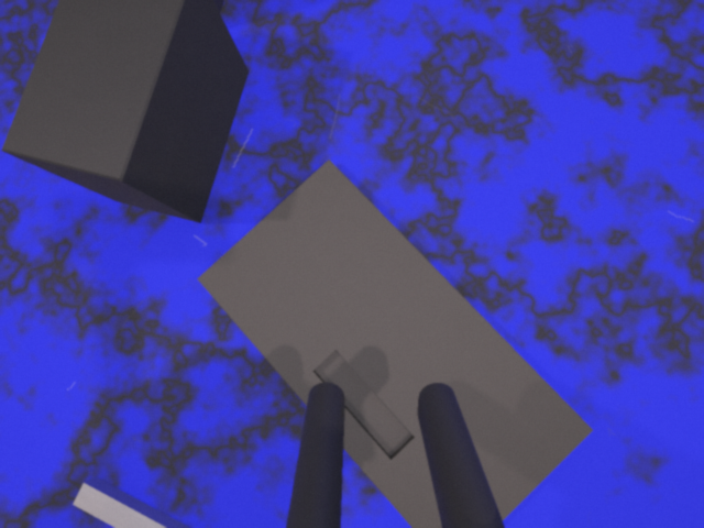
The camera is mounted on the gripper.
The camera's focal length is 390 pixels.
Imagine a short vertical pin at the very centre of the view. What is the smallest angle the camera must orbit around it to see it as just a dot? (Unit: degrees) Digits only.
8

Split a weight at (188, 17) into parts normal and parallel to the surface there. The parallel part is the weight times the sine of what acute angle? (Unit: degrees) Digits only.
90

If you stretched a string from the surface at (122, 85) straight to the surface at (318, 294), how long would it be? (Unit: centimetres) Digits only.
13

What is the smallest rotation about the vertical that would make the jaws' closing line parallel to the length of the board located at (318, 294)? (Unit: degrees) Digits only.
47

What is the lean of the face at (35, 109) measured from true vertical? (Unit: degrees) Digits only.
90

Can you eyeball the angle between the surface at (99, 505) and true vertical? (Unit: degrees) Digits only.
90

